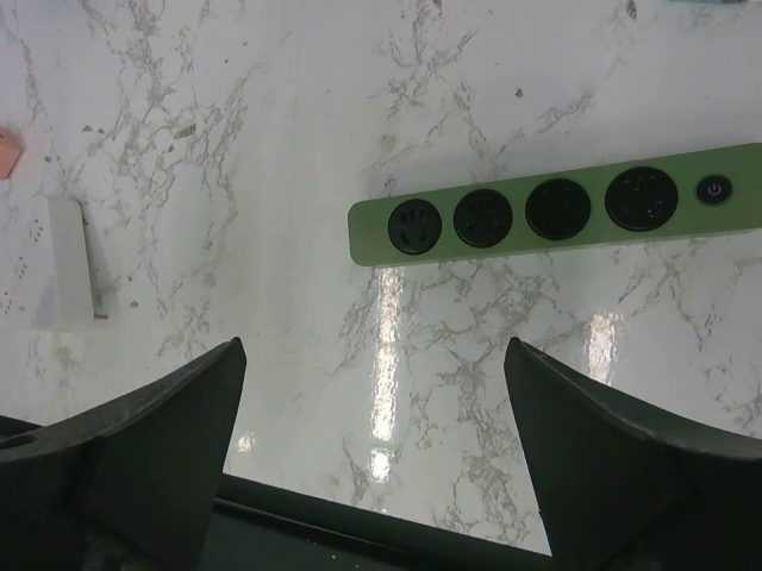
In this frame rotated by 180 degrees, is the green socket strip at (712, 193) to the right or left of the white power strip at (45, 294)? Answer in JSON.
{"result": "left"}

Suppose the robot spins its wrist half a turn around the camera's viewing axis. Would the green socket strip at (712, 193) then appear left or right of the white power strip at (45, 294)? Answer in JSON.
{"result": "left"}

